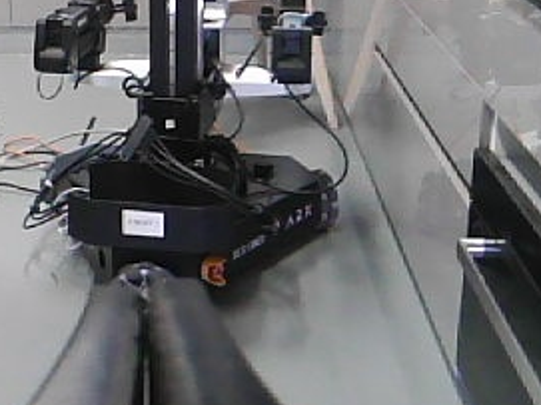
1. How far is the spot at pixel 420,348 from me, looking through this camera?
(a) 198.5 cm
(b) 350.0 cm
(a) 198.5 cm
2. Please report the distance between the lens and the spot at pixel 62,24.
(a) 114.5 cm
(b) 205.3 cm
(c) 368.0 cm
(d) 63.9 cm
(b) 205.3 cm
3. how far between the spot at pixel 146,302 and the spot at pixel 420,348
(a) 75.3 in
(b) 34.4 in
(a) 75.3 in
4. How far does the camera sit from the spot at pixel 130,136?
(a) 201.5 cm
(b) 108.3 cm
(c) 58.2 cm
(a) 201.5 cm
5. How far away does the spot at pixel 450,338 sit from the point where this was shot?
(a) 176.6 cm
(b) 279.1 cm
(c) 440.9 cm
(a) 176.6 cm
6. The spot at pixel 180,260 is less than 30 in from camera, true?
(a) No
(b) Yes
(a) No
